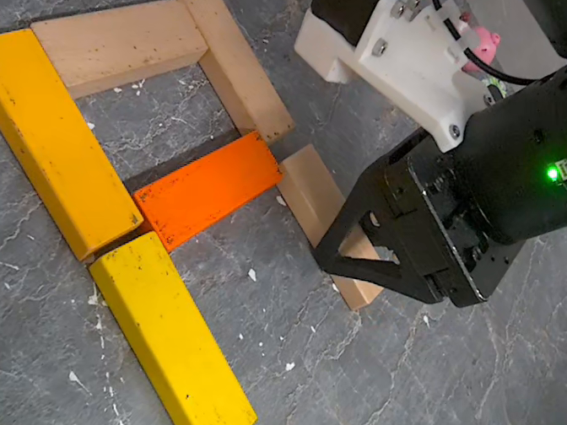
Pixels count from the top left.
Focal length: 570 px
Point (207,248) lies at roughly 28 centimeters from the camera.
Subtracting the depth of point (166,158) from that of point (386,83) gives -4 centimeters.
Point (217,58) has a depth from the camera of 31 centimeters.
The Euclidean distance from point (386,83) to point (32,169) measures 15 centimeters.
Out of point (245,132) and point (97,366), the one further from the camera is point (245,132).
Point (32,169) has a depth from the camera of 23 centimeters.
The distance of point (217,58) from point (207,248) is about 10 centimeters.
